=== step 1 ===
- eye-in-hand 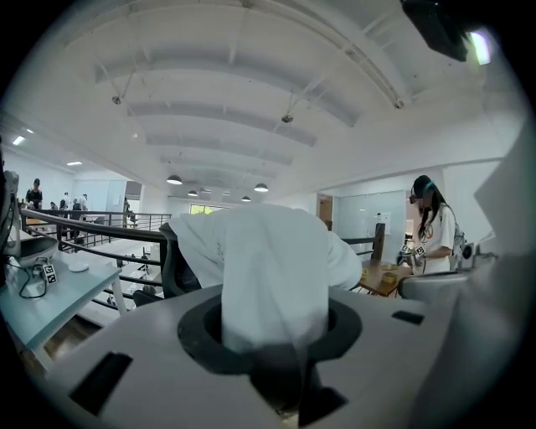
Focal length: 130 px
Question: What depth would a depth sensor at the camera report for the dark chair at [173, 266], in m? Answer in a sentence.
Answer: The dark chair at [173, 266] is at a depth of 0.2 meters.

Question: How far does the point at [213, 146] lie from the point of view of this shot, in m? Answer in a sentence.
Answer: The point at [213, 146] lies at roughly 4.1 meters from the camera.

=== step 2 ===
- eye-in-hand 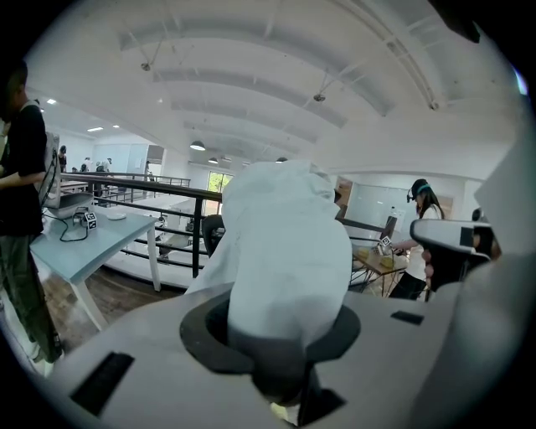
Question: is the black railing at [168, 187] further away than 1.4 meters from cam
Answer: nope

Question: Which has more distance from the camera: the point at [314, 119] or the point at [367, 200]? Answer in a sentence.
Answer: Of the point at [367, 200] and the point at [314, 119], the more remote from the camera is the point at [367, 200].

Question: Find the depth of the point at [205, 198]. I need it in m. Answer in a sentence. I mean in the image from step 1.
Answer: From the look of it, the point at [205, 198] is 7.1 meters from the camera.

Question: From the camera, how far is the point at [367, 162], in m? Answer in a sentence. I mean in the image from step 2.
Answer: The point at [367, 162] lies at roughly 2.4 meters from the camera.

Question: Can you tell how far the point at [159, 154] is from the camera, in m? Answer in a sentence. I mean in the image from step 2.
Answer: Looking through the camera, the point at [159, 154] is about 4.5 meters away.

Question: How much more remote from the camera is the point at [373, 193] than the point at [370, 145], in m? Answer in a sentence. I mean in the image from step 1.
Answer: The extra depth of the point at [373, 193] over the point at [370, 145] is 1.5 meters.

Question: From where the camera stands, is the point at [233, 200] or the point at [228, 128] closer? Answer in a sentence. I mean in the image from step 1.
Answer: Comparing how far the point at [233, 200] and the point at [228, 128] are from the camera, the nearer is the point at [228, 128].

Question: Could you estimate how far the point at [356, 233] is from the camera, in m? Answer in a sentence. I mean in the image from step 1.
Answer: In camera coordinates, the point at [356, 233] has a depth of 4.0 meters.

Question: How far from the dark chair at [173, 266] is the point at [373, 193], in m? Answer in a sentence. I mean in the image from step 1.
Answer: A straight line from the point at [373, 193] to the dark chair at [173, 266] would be 5.1 meters long.

